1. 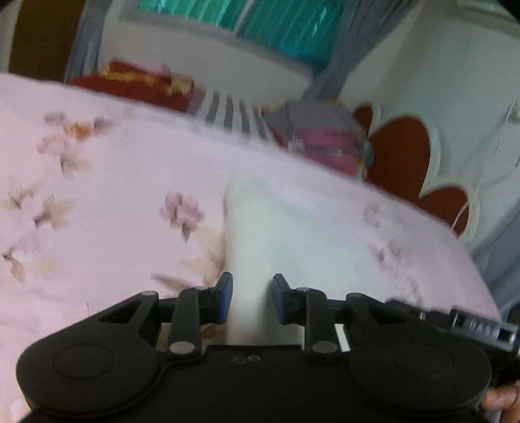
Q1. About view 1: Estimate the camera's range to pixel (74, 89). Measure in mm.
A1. Approx. 325 mm.

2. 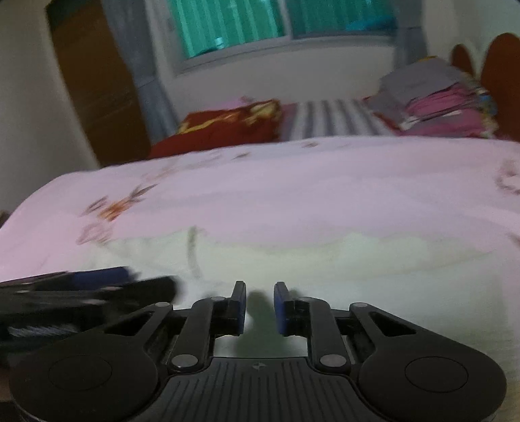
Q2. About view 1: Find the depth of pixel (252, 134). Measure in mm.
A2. Approx. 1237 mm.

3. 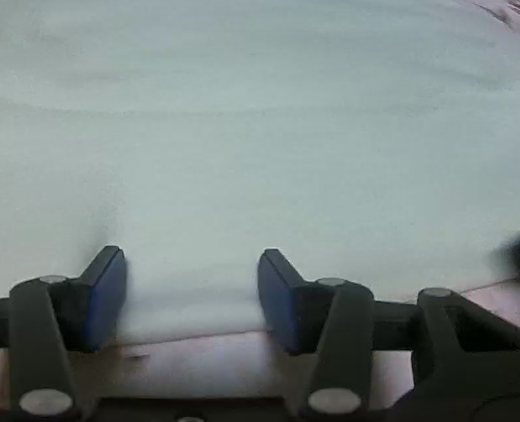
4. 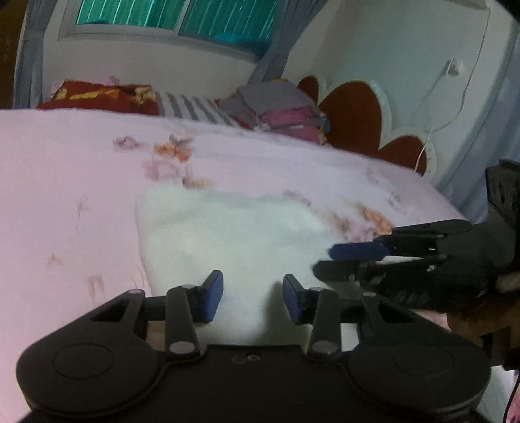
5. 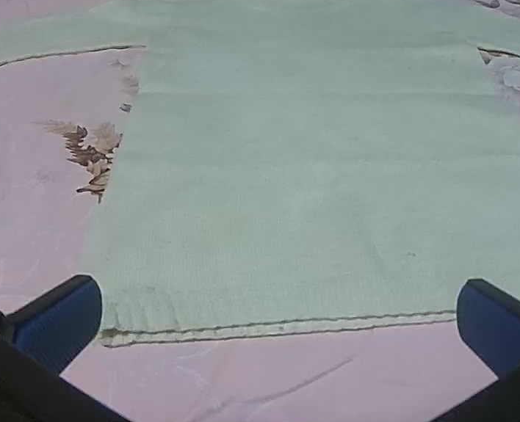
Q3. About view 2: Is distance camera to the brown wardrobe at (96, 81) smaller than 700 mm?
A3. No.

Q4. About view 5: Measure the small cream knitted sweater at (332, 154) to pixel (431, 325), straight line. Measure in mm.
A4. Approx. 157 mm.

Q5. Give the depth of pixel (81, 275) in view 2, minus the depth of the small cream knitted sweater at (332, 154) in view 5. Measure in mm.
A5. -214 mm.

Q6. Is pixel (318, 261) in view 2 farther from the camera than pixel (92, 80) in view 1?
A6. No.

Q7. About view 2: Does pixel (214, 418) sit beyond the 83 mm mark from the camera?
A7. No.

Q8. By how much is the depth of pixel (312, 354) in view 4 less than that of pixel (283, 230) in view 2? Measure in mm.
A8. 169 mm.

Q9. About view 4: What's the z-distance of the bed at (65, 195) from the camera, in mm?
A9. Approx. 183 mm.

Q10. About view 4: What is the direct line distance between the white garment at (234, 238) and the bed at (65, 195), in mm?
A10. Approx. 175 mm.

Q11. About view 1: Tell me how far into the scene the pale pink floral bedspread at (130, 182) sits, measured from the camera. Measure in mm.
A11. Approx. 243 mm.

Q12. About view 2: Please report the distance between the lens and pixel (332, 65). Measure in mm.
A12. Approx. 1416 mm.

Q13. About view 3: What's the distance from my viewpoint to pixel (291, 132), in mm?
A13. Approx. 217 mm.

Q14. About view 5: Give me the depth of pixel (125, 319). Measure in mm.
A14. Approx. 269 mm.

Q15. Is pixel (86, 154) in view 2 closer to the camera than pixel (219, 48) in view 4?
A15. No.

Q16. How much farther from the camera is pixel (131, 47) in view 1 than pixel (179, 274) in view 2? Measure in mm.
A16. 1025 mm.

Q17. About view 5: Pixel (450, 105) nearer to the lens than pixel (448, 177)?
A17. No.

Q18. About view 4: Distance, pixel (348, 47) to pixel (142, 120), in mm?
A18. Approx. 1866 mm.

